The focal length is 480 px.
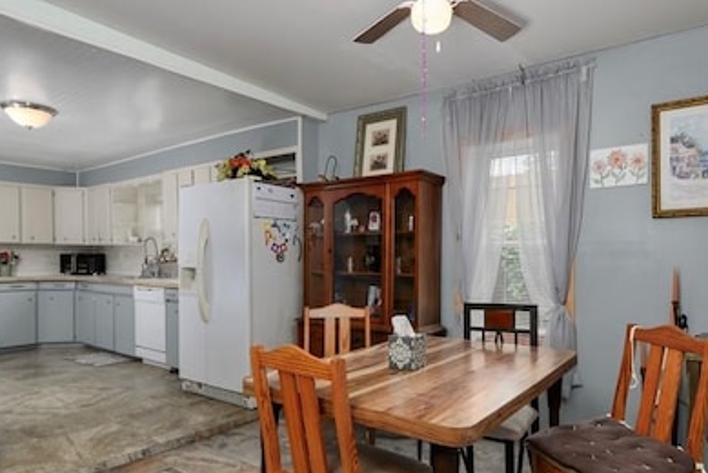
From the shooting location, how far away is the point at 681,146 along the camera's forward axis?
2.57 m

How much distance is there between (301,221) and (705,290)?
9.88 ft

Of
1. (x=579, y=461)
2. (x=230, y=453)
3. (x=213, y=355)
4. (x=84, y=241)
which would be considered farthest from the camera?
(x=84, y=241)

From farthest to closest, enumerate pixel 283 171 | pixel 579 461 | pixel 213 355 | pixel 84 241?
pixel 84 241, pixel 283 171, pixel 213 355, pixel 579 461

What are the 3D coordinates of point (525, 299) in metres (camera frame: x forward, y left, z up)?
(3.11, -1.18, -0.43)

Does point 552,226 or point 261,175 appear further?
point 261,175

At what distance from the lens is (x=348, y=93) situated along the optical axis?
12.5 ft

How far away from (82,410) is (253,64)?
2.88m

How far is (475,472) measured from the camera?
2.69 metres

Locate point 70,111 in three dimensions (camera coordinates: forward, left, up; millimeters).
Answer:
(4409, 2406, 1057)

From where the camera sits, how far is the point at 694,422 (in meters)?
1.57

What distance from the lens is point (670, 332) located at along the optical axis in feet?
5.67

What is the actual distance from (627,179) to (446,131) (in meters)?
1.30

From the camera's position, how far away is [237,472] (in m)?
2.77

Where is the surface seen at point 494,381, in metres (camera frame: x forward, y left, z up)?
(1.75, -0.55, -0.56)

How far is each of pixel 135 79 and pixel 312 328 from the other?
2236 millimetres

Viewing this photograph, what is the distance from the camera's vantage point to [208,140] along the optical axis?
5389 mm

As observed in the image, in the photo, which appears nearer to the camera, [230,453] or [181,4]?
[181,4]

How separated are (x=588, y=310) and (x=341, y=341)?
1.58 meters

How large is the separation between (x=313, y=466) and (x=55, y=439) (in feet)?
8.27

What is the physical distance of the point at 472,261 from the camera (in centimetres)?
331

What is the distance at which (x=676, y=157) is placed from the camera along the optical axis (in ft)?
8.48

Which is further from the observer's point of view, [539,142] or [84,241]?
[84,241]
